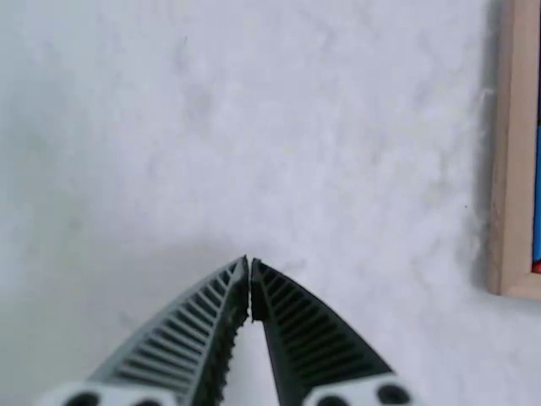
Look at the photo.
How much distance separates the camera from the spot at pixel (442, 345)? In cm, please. Roughly 13.4 centimeters
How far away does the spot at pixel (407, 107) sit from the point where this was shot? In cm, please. Roughly 15.0 centimeters
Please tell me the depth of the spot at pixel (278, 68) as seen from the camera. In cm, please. Roughly 15.6 centimeters
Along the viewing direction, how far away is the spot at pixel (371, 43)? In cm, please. Roughly 15.5 centimeters
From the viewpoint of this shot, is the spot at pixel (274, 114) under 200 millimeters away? Yes
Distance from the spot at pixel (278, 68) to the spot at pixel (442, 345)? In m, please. Roughly 0.121 meters
